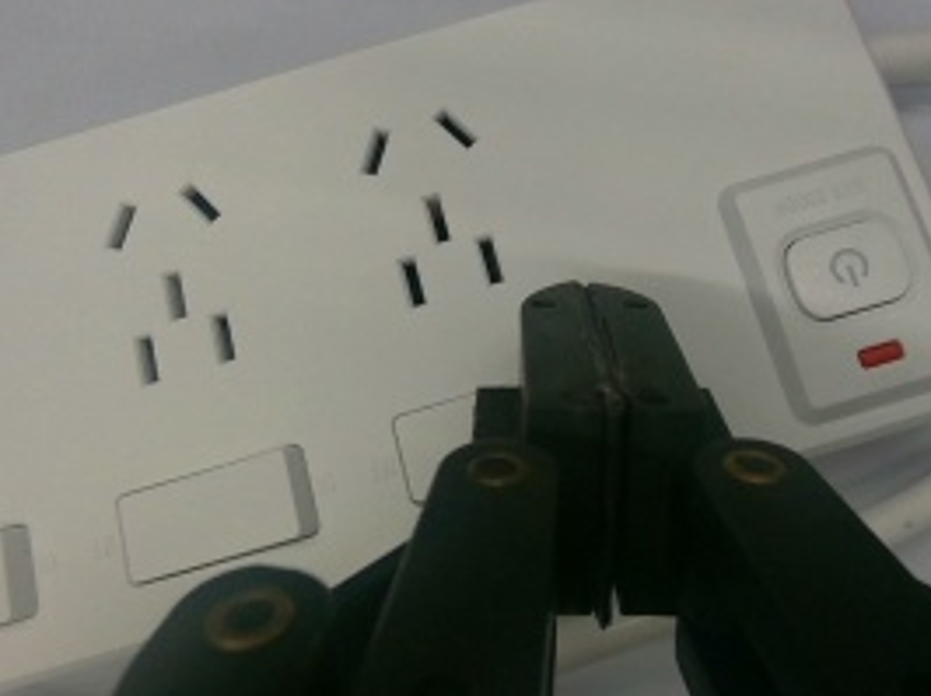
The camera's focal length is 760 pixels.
An arrow drawn on the photo from the power switch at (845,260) to the power strip points which way horizontally, left or right?
Answer:
left
If the image were flipped only top to bottom, which side of the power strip would the power switch be on, right or left?
Answer:
right
